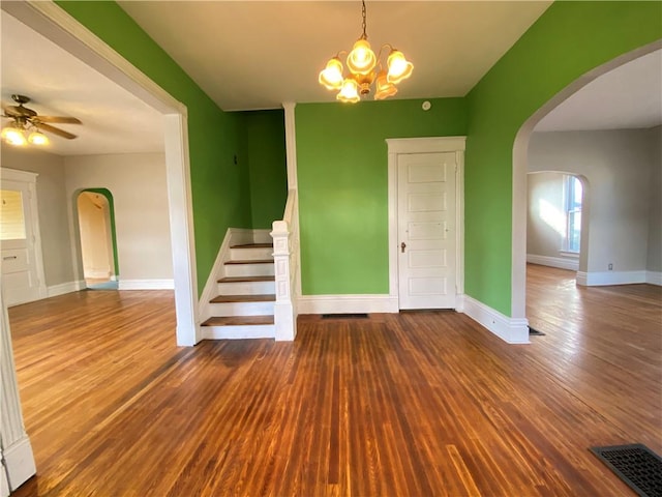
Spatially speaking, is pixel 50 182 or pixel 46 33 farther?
pixel 50 182

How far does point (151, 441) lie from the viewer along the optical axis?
1.62m

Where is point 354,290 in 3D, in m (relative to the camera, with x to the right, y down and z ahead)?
(0.33, 0.60, 3.92)

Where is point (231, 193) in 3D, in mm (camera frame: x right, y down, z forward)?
(-1487, -824, 4094)

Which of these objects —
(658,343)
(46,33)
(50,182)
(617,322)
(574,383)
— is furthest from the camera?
(50,182)

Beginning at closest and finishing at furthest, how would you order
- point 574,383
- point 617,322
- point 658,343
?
point 574,383, point 658,343, point 617,322

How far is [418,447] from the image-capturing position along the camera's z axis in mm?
1513

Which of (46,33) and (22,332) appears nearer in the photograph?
(46,33)

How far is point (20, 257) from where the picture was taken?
4941 millimetres

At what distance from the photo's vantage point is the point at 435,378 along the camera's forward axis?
7.19 feet

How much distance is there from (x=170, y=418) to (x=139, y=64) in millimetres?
2712

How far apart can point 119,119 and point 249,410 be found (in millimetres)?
4444

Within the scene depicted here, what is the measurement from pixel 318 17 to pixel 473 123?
7.69 ft

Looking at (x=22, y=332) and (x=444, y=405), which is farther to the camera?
(x=22, y=332)

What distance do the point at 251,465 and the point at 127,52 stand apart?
2.97 meters

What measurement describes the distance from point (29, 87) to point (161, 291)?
3872 millimetres

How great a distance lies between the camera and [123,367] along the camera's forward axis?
2.52m

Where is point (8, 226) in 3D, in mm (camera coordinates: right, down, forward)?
(-5656, -390, 4824)

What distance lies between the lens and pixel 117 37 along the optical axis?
2.01 metres

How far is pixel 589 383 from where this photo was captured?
2084 mm

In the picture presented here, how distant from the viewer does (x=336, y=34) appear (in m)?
2.40

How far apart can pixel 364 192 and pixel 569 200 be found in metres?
6.67

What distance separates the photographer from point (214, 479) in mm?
1354
